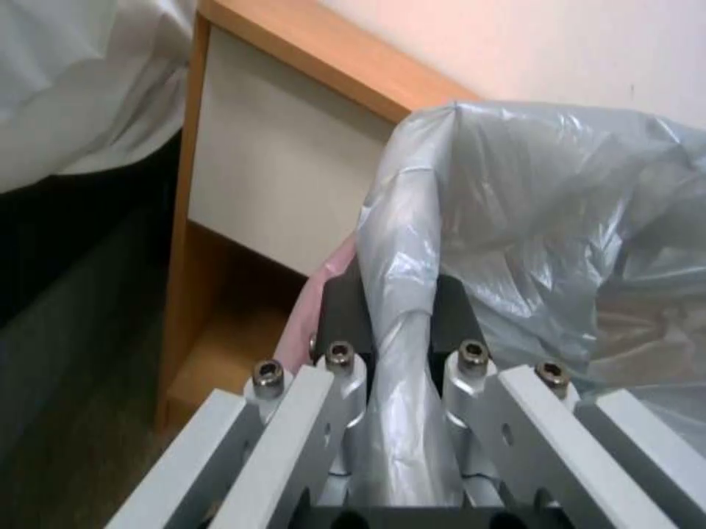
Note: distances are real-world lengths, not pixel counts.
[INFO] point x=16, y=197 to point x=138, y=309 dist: 14.8 inches
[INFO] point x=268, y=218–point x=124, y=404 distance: 13.4 inches
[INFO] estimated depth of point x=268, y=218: 14.2 inches
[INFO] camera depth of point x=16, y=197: 10.4 inches
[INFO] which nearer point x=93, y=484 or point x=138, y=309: point x=93, y=484
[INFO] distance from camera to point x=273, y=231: 14.4 inches
